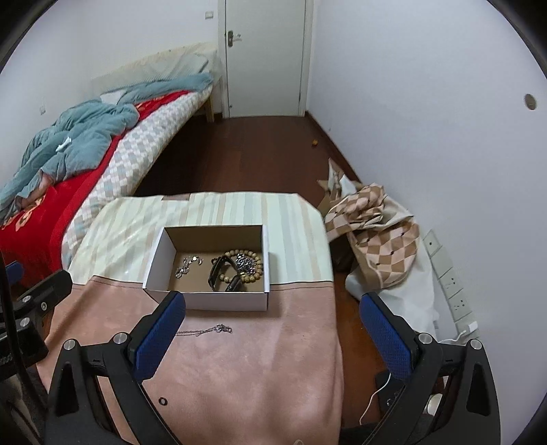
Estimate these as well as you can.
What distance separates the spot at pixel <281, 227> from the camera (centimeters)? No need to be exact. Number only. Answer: 43
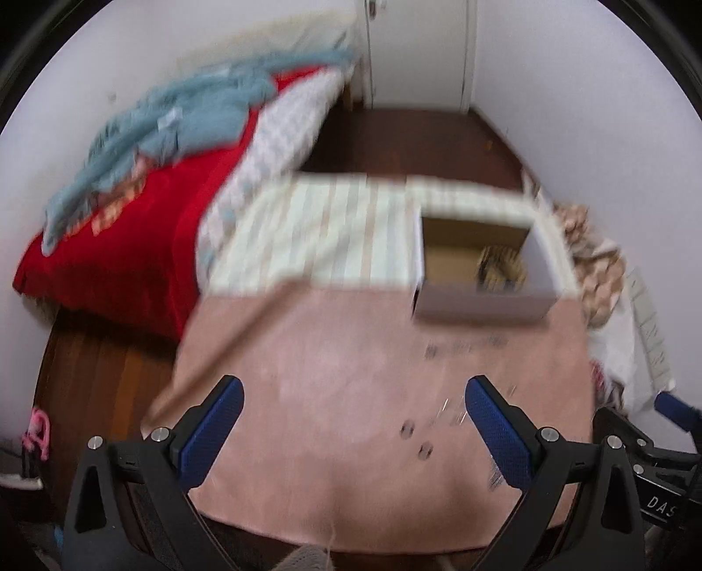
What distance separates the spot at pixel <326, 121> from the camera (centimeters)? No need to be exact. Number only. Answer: 175
